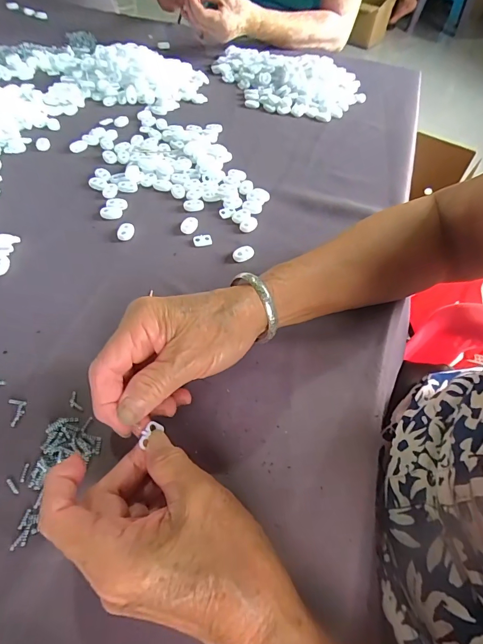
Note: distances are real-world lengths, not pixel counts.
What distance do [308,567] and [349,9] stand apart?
36.67 inches

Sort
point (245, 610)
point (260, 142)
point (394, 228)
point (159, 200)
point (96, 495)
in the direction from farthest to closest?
point (260, 142)
point (159, 200)
point (394, 228)
point (96, 495)
point (245, 610)

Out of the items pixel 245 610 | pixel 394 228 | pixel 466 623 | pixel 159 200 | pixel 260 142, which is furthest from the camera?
pixel 260 142

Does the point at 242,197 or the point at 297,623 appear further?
the point at 242,197

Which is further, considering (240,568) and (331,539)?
(331,539)

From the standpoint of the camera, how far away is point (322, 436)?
10.92 inches

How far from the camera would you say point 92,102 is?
1.789 ft

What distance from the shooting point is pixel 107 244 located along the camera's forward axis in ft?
1.246

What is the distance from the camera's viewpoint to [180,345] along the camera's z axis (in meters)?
0.231

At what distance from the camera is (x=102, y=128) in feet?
1.619

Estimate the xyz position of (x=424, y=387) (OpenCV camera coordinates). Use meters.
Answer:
(0.177, 0.063, 0.357)

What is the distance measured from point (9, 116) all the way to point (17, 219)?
202 millimetres

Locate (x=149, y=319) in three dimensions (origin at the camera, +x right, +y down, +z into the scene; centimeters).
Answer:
(-5.7, -0.2, 23.1)

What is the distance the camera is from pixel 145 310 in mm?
232

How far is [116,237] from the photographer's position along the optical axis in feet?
1.260

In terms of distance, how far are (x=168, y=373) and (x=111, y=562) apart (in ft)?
0.322

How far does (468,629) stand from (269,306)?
0.767ft

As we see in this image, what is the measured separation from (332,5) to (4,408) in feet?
2.944

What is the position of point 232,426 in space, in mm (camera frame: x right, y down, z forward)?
(-7, 78, 276)

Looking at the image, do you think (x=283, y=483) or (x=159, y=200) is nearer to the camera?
(x=283, y=483)

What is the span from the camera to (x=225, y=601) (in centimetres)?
16.5

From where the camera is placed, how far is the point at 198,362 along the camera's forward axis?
0.763 feet

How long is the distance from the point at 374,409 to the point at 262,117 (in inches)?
18.30
